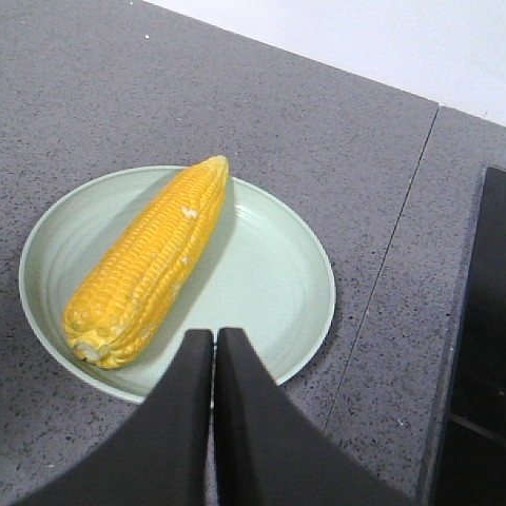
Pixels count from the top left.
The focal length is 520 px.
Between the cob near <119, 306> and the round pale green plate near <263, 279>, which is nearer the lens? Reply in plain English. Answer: Looking at the round pale green plate near <263, 279> and the cob near <119, 306>, what sits nearer the lens is the cob.
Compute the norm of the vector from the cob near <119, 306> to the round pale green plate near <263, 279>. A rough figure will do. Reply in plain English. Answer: The 3D distance between the cob near <119, 306> and the round pale green plate near <263, 279> comes to 114mm.
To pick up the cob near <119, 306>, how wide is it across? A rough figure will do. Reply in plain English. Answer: A gripper closing on the cob near <119, 306> needs an opening of about 46mm.
